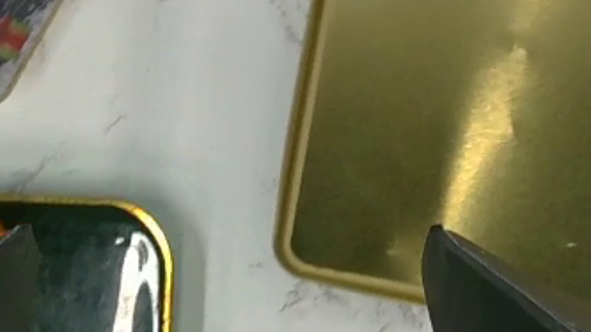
Operator: Does the gold lid fall inside the left half of the frame?
a. no
b. yes
Robot: a
Operator: Imagine arms parked at each side of the frame. Which arm, left or right, would need to stretch less to reach the gold lid?
a. left
b. right
Robot: b
